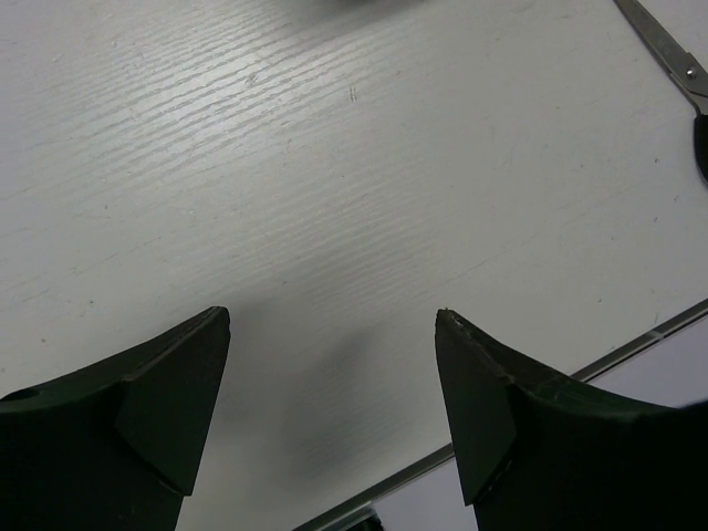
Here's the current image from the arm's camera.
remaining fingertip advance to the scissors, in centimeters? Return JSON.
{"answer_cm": 16.4}
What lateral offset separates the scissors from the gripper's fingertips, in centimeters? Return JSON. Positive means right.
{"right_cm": 20.3}
